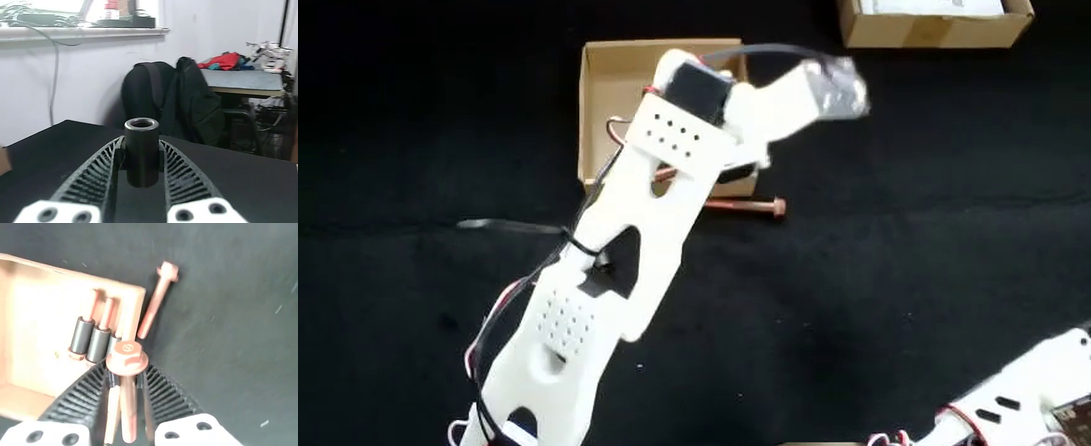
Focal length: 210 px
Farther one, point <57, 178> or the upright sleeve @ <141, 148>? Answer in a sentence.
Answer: Measured from the camera, the farther of point <57, 178> and the upright sleeve @ <141, 148> is point <57, 178>.
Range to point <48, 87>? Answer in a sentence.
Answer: Seen from the camera, point <48, 87> lies at a depth of 589 mm.
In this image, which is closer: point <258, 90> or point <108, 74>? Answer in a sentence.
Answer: Of point <258, 90> and point <108, 74>, the camera is closer to point <108, 74>.
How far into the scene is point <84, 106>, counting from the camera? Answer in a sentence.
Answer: From the lens, point <84, 106> is about 717 mm away.
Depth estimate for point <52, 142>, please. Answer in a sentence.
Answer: The depth of point <52, 142> is 515 mm.
